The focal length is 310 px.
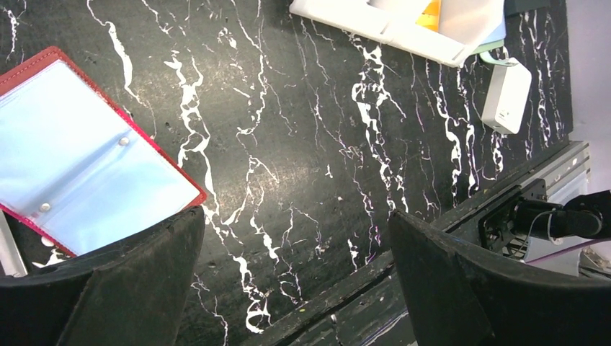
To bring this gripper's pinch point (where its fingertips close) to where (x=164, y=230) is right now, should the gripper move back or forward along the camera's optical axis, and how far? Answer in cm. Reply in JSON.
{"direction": "back", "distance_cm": 4.1}

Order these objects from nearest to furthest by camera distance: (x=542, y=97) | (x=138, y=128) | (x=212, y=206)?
(x=138, y=128) < (x=212, y=206) < (x=542, y=97)

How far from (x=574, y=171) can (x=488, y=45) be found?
402 mm

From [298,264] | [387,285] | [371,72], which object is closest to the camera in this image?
[298,264]

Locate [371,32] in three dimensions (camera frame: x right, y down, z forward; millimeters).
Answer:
(73, -145, 315)

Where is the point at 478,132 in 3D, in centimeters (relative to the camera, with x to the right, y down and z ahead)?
(27.5, -6.7, 47.7)

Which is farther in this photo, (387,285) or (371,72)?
(387,285)

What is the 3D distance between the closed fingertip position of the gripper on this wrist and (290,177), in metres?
0.178

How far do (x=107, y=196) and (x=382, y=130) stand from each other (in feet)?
0.975

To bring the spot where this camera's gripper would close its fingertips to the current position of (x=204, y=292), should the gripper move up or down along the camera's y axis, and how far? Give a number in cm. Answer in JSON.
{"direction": "down", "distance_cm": 9.2}

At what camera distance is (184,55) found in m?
0.266

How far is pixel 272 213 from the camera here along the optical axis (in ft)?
1.049

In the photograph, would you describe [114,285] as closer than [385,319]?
Yes

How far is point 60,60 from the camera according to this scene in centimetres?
22.0

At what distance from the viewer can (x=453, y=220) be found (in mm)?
469

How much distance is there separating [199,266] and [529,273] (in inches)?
10.59

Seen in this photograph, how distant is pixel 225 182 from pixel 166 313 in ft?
0.627

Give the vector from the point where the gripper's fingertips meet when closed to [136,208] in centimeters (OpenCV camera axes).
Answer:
(-12.9, 0.9, 9.9)

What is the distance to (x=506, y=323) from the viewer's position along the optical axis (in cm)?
6.5

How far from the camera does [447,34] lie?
15.37 inches

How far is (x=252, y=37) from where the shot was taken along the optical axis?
29.3cm

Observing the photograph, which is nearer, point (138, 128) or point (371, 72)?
point (138, 128)

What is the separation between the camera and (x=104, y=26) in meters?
0.236

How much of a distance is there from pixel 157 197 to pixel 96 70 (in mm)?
108

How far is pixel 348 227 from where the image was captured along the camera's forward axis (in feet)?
1.215

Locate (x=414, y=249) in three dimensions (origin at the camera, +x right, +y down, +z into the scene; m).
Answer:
(0.043, 0.027, 0.115)
